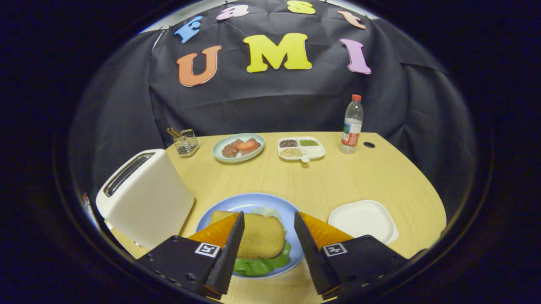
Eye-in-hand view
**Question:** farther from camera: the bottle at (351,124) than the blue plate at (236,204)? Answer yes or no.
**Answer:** Yes.

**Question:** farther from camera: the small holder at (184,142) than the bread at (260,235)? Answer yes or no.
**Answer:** Yes.

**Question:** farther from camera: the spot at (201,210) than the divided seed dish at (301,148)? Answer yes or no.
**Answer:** No.

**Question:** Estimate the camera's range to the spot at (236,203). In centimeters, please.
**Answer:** Roughly 25.7 centimeters.

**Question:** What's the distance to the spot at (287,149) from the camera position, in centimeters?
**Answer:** The camera is 47.3 centimeters from the spot at (287,149).

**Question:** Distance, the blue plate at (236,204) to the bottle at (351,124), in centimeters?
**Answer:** Straight line: 41.7 centimeters.

